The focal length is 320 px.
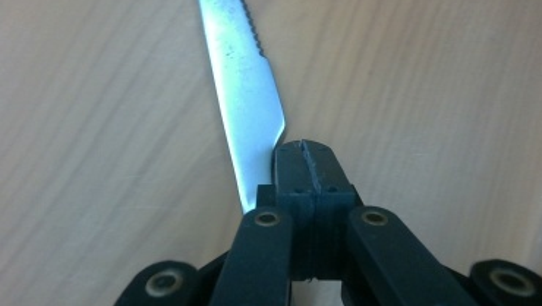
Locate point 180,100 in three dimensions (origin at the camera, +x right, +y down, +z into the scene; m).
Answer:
(-0.033, -0.019, 0.115)

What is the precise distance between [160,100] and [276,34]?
1.96 inches

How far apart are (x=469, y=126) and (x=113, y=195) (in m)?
0.13

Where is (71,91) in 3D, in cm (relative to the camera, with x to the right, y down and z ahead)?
(-7.1, -2.2, 11.3)

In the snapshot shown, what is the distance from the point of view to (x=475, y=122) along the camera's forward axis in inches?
4.79

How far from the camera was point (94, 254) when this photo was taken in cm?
10.7

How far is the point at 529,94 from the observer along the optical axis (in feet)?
0.41

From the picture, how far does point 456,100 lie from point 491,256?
6.0cm

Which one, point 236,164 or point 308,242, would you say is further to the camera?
point 236,164

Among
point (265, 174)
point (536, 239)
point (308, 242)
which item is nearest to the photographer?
point (308, 242)

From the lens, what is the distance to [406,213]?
0.380ft

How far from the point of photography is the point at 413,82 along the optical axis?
12.2 cm

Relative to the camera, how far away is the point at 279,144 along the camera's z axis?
105 millimetres

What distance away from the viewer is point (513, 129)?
0.402 feet

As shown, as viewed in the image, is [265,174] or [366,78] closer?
[265,174]

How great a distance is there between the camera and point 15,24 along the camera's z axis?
115mm

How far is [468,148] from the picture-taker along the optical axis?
12.0 centimetres

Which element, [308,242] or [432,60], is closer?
[308,242]

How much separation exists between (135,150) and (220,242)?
0.144 feet

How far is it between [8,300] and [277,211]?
9.8 cm

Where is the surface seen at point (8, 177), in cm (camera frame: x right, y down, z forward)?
(-8.9, 0.8, 10.8)

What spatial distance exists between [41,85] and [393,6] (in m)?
0.14

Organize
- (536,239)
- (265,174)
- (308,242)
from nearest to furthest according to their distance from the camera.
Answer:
(308,242) < (265,174) < (536,239)
